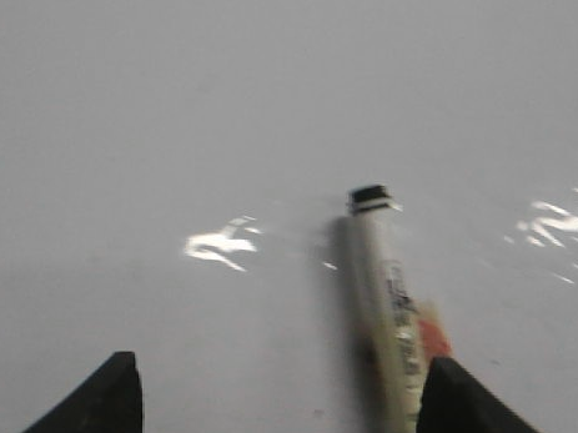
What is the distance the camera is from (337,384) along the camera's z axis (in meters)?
0.235

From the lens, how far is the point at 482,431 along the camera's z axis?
0.088m

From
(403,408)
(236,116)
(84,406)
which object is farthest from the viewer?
(236,116)

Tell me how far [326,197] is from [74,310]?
10.2 centimetres

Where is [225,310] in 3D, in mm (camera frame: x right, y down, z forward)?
(-24, 35, 229)

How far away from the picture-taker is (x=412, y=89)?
0.250 meters

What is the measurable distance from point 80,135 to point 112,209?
30mm

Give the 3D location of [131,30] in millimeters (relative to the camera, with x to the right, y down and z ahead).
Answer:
(-59, -70, 233)

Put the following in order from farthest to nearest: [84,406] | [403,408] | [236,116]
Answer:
[236,116] > [403,408] > [84,406]

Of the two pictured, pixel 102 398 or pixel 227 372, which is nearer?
pixel 102 398

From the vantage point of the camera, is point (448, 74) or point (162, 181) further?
point (448, 74)

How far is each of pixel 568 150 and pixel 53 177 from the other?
0.205 metres

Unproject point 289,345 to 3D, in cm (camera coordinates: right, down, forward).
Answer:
(0.0, 4.9, 23.2)

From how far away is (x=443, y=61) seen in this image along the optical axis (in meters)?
0.253

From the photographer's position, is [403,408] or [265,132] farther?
[265,132]

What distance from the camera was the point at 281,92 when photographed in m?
0.241

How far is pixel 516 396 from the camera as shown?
246mm

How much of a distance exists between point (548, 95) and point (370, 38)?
7.9 centimetres

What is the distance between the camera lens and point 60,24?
0.229m

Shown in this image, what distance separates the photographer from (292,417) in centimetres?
23.0

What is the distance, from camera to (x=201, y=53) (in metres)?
0.237

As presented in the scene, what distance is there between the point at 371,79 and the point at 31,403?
0.573 ft

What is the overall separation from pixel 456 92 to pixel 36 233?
0.171m
